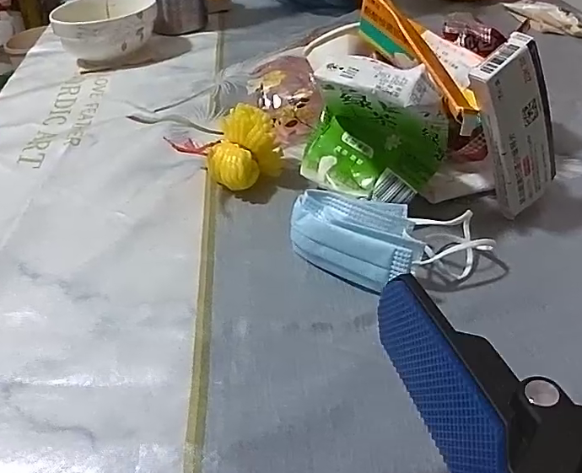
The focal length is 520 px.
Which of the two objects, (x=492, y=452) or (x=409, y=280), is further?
(x=409, y=280)

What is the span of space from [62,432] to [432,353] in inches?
6.84

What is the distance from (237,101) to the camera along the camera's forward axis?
0.425 metres

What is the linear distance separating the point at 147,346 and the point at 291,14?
19.79 inches

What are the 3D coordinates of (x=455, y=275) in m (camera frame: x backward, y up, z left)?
(-0.283, -0.024, -0.093)

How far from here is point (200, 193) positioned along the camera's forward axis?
1.102 feet

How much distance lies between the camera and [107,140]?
0.383 metres

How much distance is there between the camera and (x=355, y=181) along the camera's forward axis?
1.022 feet

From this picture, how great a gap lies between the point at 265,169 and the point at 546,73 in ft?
1.127

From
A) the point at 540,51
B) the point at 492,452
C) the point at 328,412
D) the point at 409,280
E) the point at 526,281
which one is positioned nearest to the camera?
the point at 492,452

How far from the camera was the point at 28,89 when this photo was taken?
17.84 inches

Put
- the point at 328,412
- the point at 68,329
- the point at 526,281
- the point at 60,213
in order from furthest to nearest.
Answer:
the point at 60,213, the point at 526,281, the point at 68,329, the point at 328,412

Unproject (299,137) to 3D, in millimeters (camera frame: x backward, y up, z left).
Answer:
(-384, 73, -7)

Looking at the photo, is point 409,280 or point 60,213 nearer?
point 409,280

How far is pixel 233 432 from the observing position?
21.2 cm

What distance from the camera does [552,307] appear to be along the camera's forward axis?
10.36 inches

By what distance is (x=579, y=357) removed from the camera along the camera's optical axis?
0.237 m

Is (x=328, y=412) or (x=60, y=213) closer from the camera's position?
(x=328, y=412)

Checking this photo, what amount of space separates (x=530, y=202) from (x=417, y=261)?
0.342 feet

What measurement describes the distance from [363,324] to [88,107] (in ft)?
1.032

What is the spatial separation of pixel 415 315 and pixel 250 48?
0.468 metres

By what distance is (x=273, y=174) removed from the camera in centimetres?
34.4

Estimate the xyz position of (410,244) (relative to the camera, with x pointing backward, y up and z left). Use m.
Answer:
(-0.267, -0.006, -0.062)
